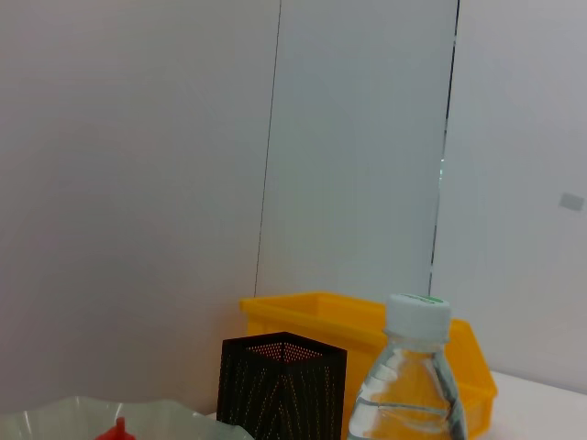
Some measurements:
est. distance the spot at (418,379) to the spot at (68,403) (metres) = 0.280
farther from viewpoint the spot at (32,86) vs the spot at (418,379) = spot at (32,86)
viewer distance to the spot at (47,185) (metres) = 0.429
